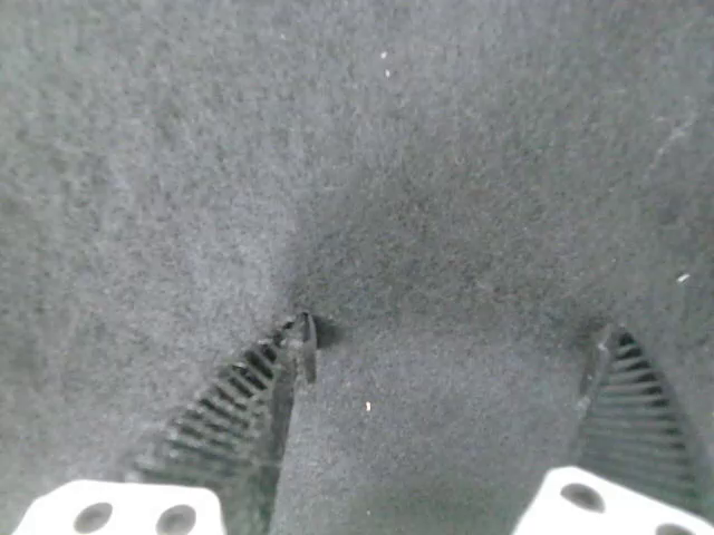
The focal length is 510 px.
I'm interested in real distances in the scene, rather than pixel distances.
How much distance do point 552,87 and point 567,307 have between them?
0.050 metres

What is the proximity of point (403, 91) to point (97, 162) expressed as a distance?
0.064 metres

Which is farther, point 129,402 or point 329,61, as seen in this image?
point 129,402

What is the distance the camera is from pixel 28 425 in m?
0.129

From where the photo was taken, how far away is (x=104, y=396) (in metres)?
0.126

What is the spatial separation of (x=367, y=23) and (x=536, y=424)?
0.105m

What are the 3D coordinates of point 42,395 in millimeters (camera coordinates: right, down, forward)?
(-76, 33, 126)

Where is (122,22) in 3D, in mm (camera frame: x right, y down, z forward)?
(-43, -44, 95)

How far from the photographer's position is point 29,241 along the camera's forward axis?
0.364ft

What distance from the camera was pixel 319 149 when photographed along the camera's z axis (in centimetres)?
10.5

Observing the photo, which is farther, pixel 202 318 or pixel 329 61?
pixel 202 318

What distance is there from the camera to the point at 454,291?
0.118 meters

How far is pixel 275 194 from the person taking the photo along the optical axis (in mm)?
108

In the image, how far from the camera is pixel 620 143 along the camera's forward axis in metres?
0.106

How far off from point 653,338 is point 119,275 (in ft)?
0.415

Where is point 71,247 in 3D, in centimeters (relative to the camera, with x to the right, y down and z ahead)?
(-6.1, -0.3, 11.2)

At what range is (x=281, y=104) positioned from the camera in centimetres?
10.1

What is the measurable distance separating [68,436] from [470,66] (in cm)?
13.1

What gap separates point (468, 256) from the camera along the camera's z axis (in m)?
0.115

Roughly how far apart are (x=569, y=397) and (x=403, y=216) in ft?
0.216

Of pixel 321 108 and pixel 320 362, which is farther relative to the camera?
pixel 320 362
